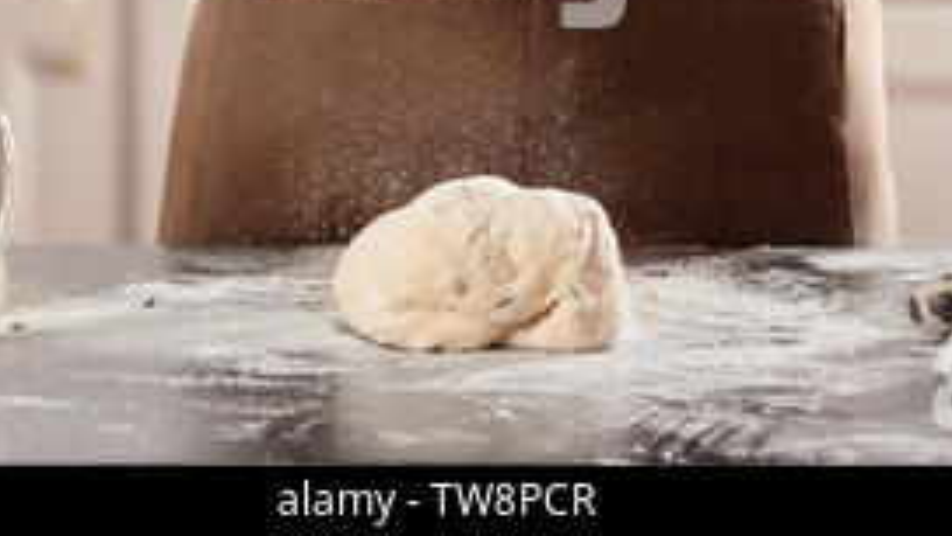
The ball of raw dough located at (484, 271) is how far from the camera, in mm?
2156 millimetres.
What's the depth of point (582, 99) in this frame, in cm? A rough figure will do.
262 centimetres.
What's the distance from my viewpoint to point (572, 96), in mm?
2621 millimetres.
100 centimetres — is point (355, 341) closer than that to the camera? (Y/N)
N.
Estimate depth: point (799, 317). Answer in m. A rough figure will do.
2.21 metres.
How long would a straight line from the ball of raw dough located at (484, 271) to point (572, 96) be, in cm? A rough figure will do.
48 centimetres.
